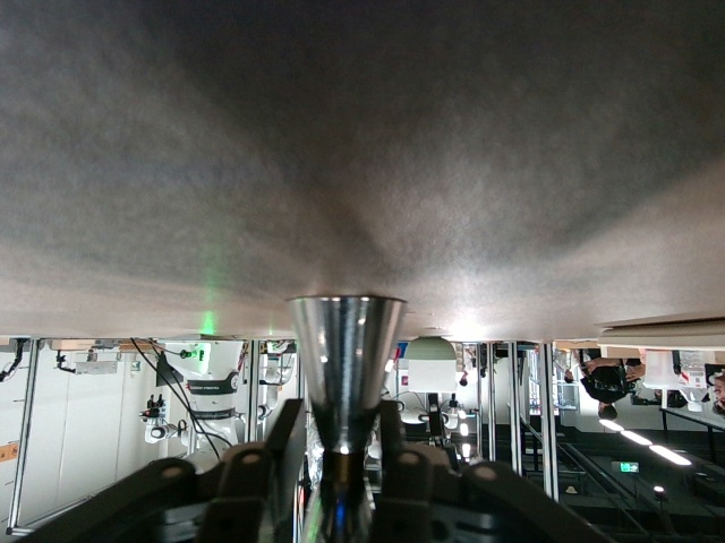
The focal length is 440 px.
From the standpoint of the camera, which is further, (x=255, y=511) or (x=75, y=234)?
(x=255, y=511)

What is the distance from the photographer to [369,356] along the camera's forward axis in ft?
0.46

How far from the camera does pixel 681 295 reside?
139 mm

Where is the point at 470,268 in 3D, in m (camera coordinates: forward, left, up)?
(0.088, -0.021, 0.002)

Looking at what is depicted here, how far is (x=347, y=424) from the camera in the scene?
0.465 feet

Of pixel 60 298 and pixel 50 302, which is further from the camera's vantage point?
pixel 50 302

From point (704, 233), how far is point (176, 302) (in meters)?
0.17

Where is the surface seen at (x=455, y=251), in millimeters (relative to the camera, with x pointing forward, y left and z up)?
(71, -15, 4)

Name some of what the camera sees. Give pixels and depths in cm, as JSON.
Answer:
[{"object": "cup", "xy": [346, 361], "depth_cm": 13.9}]

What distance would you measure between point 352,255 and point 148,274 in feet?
0.16

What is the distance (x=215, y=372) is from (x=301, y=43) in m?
1.19

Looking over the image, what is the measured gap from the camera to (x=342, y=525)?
129mm

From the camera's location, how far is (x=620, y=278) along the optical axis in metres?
0.11

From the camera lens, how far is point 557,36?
0.02m

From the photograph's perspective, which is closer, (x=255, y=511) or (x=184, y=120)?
(x=184, y=120)

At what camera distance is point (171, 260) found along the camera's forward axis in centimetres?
8.3

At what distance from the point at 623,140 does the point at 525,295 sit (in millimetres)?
119

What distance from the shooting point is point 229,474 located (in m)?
0.11
